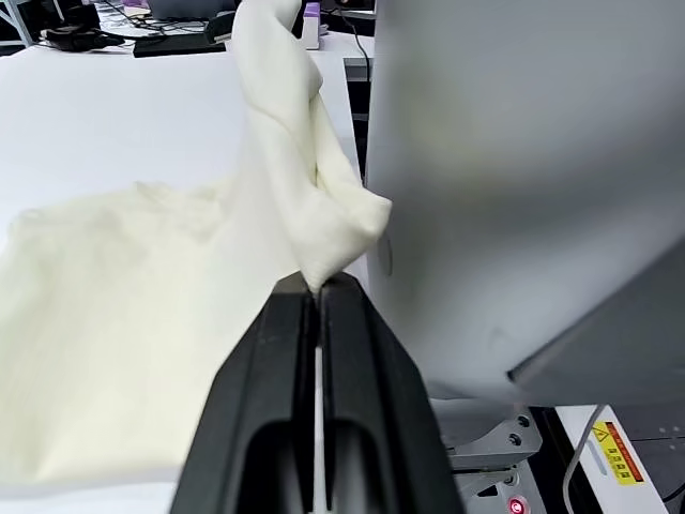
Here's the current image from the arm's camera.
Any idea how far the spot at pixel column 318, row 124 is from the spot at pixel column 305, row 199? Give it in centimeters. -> 3.4 centimeters.
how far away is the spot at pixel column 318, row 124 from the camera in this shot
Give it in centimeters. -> 10.5 centimeters.
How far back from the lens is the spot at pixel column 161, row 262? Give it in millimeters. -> 251 millimeters.
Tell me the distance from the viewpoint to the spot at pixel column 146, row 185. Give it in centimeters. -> 32.1 centimeters.
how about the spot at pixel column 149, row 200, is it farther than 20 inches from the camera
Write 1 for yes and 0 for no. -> 0
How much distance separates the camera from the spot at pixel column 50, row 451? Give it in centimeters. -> 15.8 centimeters.
